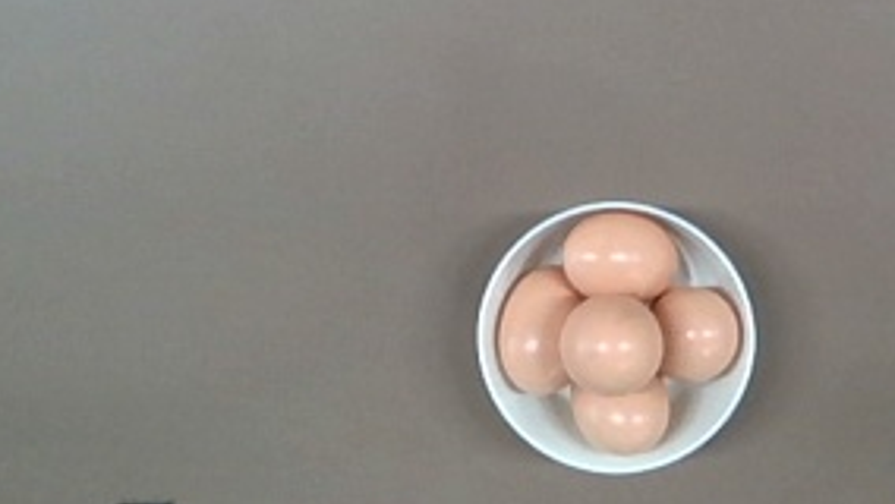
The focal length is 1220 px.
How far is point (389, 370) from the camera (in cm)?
57.6
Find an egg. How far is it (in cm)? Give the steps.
Pixel: (612, 348)
Edges: (562, 344), (663, 344)
Span in pixels = 663 - 562 = 101 px
True span: about 4.2 cm
Depth = focal length * true span / span in pixels = 1220 * 4.2 / 101 = 50.7 cm
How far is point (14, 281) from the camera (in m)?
0.578
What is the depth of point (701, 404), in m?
0.537
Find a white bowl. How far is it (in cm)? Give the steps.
Pixel: (704, 404)
Edges: (477, 338), (754, 338)
Span in pixels = 754 - 477 = 277 px
True span: about 12.2 cm
Depth = focal length * true span / span in pixels = 1220 * 12.2 / 277 = 53.7 cm
